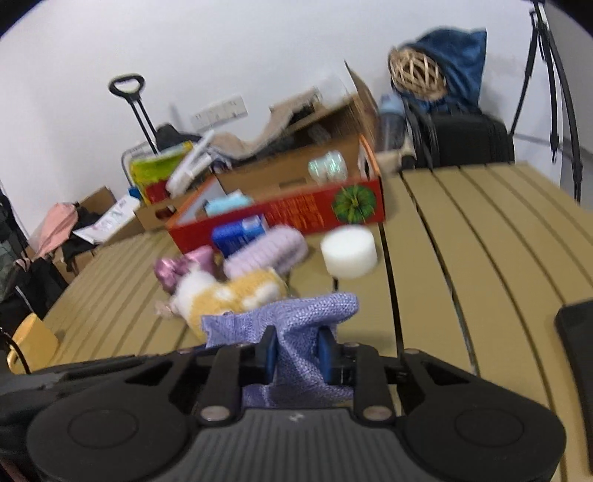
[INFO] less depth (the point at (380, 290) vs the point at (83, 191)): the point at (380, 290)
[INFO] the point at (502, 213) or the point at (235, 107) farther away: the point at (235, 107)
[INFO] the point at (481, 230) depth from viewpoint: 28.1 cm
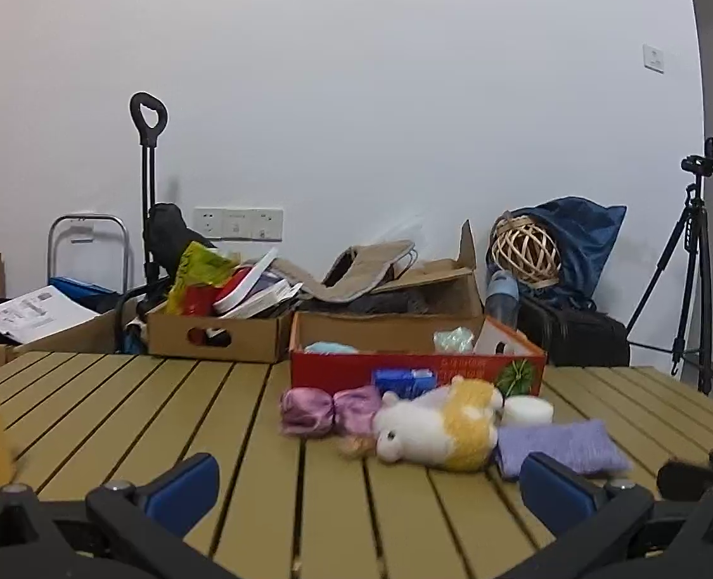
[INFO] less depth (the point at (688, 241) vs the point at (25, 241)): the point at (688, 241)
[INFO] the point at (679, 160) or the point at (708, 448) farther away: the point at (679, 160)
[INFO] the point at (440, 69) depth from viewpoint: 123.1 cm
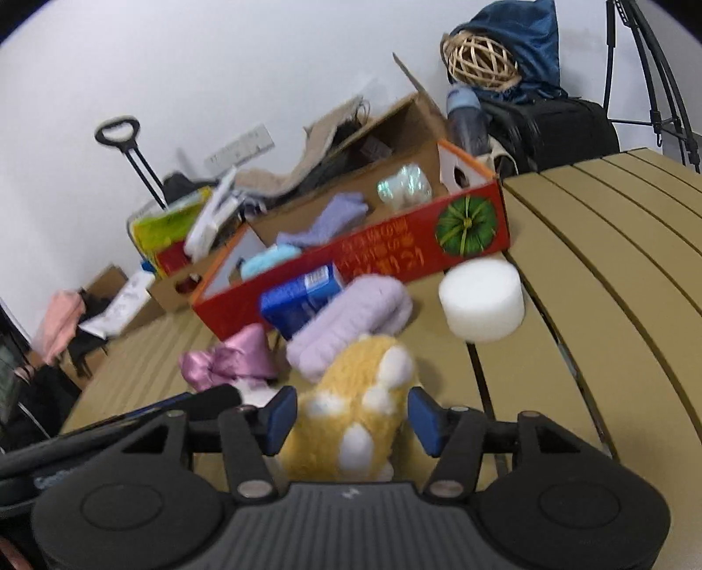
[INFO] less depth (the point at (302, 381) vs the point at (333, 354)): the point at (333, 354)
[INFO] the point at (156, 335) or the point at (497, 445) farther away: the point at (156, 335)
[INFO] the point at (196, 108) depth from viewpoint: 81.3 cm
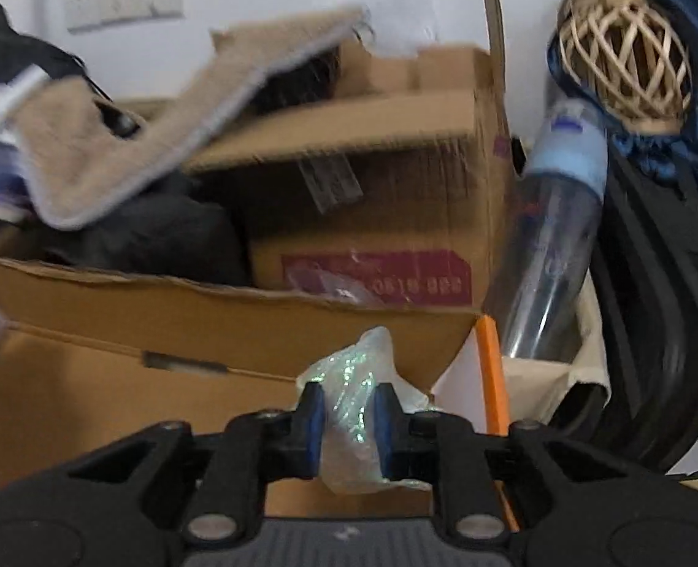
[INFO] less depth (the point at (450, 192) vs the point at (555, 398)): the point at (555, 398)
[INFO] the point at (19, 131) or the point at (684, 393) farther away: the point at (19, 131)
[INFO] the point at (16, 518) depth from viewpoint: 4.7 cm
